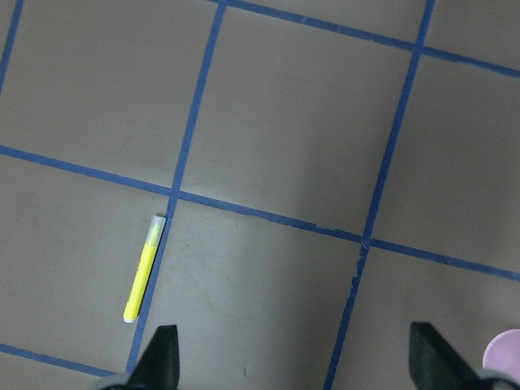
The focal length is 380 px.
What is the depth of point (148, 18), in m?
0.437
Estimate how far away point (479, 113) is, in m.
0.457
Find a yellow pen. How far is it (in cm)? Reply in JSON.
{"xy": [132, 308], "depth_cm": 44.4}
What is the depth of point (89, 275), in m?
0.451
